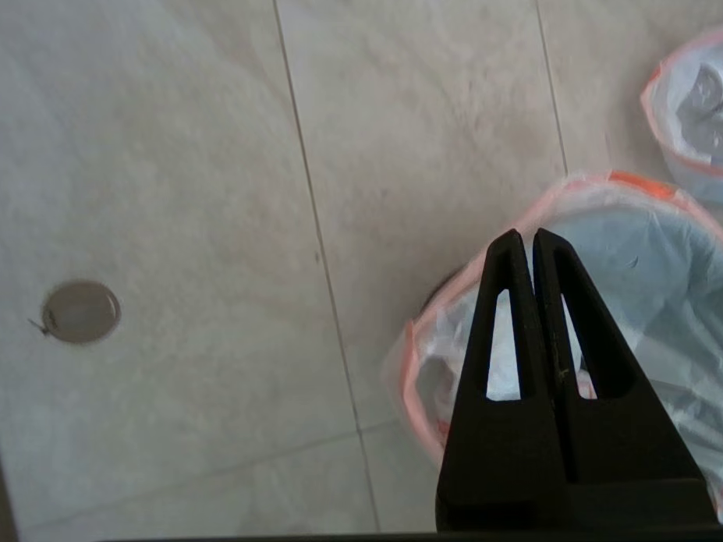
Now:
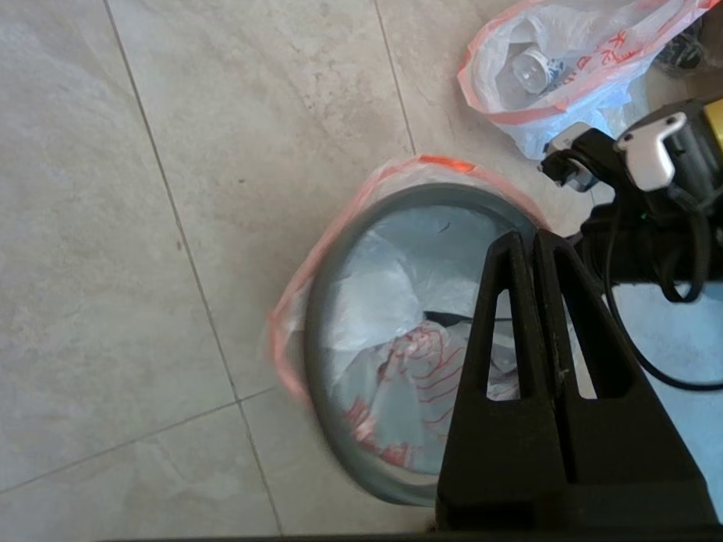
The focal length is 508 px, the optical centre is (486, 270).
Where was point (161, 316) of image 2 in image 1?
[292, 331]
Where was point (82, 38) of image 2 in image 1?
[249, 41]
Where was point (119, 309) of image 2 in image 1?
[254, 320]
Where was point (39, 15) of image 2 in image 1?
[215, 18]
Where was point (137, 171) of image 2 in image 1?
[285, 177]
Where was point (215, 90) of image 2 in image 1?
[368, 95]
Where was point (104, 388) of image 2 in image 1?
[231, 403]
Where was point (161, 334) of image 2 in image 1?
[291, 350]
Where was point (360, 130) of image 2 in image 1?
[511, 144]
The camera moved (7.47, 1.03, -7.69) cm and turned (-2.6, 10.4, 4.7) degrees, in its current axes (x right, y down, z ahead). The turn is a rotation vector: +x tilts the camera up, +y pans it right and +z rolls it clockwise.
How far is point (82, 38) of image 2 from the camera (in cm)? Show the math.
Match in image 1: (249, 41)
Lens distortion: small
Corrected for the turn = (249, 41) rotated by (2.6, -10.4, -4.7) degrees = (95, 11)
Parallax in y = 11 - 38 = -27 px
Pixels from centre = 11 - 270 = -259 px
Depth = (focal length * move down - pixels from centre * move ahead) / parallax = (508 * 1.03 - (-259) * (-7.69)) / (-27) = (523.24 - 1991.71) / (-27) = -1468.47 / (-27) = 54.4 cm
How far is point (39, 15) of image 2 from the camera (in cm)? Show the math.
Match in image 1: (215, 18)
Lens distortion: small
Corrected for the turn = (215, 18) rotated by (2.6, -10.4, -4.7) degrees = (48, -17)
Parallax in y = -17 - 15 = -32 px
Pixels from centre = -17 - 270 = -287 px
Depth = (focal length * move down - pixels from centre * move ahead) / parallax = (508 * 1.03 - (-287) * (-7.69)) / (-32) = (523.24 - 2207.03) / (-32) = -1683.79 / (-32) = 52.6 cm
